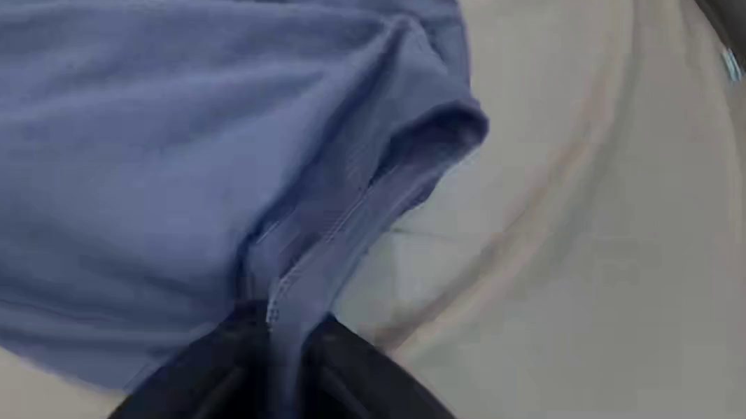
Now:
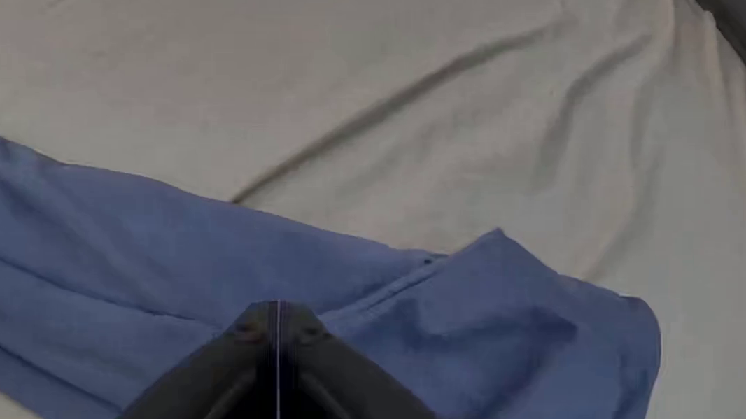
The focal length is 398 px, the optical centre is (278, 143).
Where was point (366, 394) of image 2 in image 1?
on the gripper
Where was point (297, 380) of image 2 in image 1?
on the gripper
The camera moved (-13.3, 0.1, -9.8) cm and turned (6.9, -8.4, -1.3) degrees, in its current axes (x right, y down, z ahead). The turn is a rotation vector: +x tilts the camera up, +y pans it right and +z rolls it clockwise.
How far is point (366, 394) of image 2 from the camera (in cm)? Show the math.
Match in image 1: it moves with the camera, so can't triangulate
Depth by eye ≈ 6.5 cm
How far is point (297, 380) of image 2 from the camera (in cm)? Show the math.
Match in image 1: it moves with the camera, so can't triangulate
Depth by eye ≈ 7.7 cm
